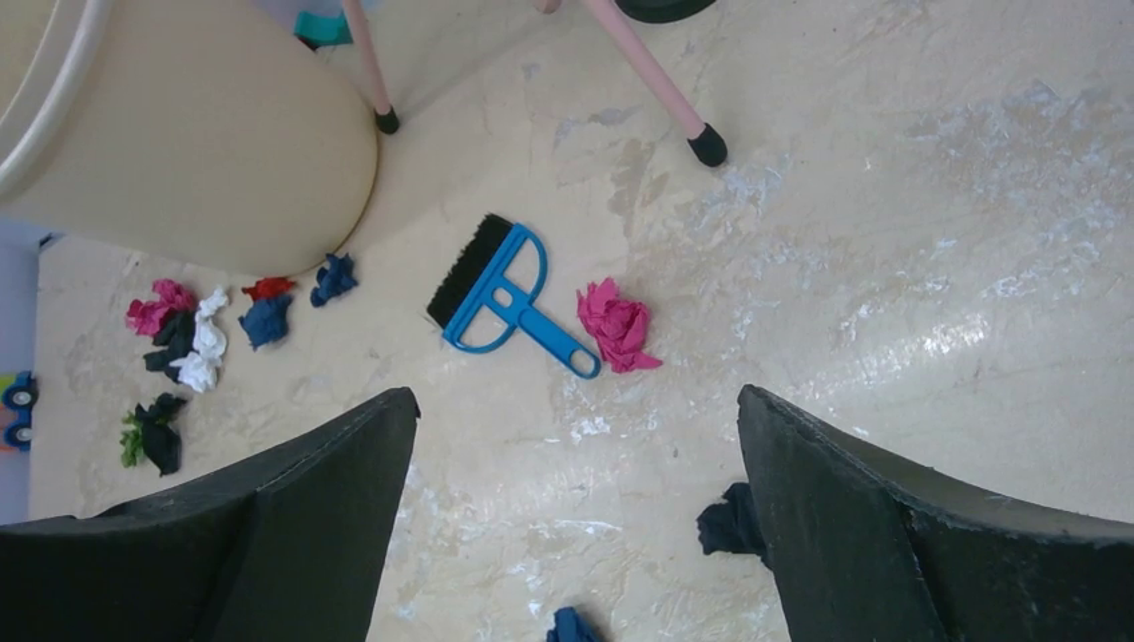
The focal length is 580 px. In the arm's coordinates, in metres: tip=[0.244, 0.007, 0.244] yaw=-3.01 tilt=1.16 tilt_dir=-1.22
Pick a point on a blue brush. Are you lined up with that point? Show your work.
Blue brush: pixel (474, 281)
Spot straight below the gripper: (747, 472)
Gap right in the picture ≈ -0.195 m
Gap up in the picture ≈ 0.151 m
Picture right, in the arm's axes = (cos(yaw), sin(yaw)) = (cos(-3.01), sin(-3.01)) = (-0.991, -0.131)
Picture up, in the arm's axes = (-sin(yaw), cos(yaw)) = (0.131, -0.991)
Move = gap right * picture right + gap up * picture up = -0.195 * (-0.991, -0.131) + 0.151 * (0.131, -0.991) = (0.213, -0.124) m
Goal = tip + move = (0.244, 0.007) + (0.213, -0.124) = (0.457, -0.117) m
Distance to move = sqrt(0.213^2 + (-0.124)^2) = 0.246 m
Lined up (within 0.02 m)? 0.246 >= 0.02, so no
